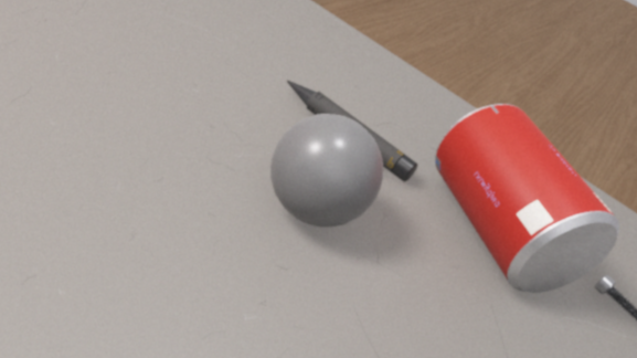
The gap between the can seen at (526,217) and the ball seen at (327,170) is 2.6 inches.
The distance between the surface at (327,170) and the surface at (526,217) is 4.9 inches.
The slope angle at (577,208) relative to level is 19°.
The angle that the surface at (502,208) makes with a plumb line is 14°.
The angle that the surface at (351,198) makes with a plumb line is 14°.
